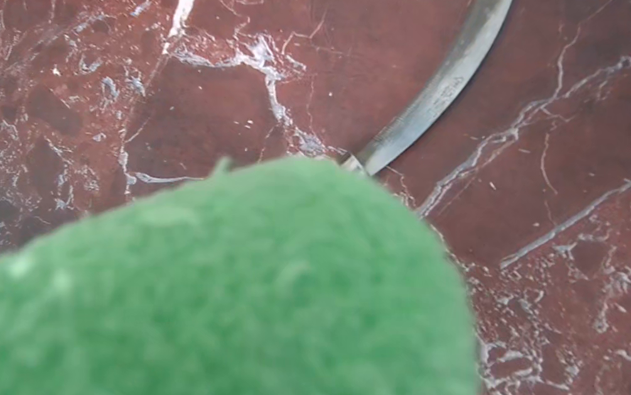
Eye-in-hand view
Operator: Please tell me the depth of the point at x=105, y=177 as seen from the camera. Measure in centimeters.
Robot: roughly 25.1cm
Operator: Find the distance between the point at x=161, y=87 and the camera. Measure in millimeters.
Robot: roughly 247mm
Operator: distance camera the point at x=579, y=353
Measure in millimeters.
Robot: roughly 198mm
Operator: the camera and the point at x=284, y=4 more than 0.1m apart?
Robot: yes
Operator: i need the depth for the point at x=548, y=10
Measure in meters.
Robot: roughly 0.209m
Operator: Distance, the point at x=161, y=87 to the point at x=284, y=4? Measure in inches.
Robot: roughly 3.4in
